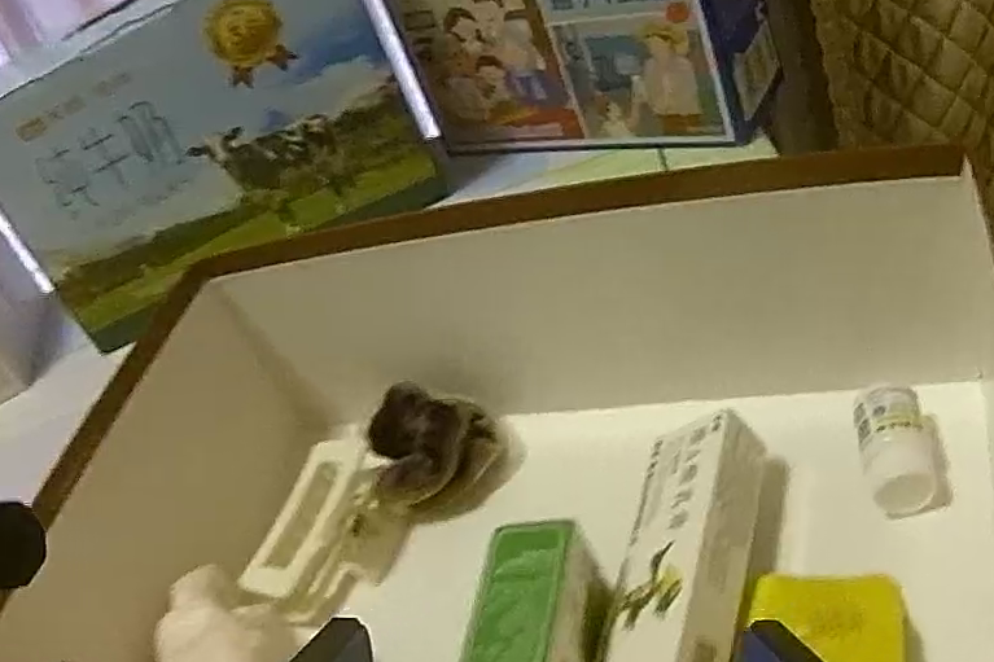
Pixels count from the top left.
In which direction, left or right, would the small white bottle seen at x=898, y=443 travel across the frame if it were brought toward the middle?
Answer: left
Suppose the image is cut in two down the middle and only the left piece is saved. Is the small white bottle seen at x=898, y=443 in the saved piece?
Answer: no
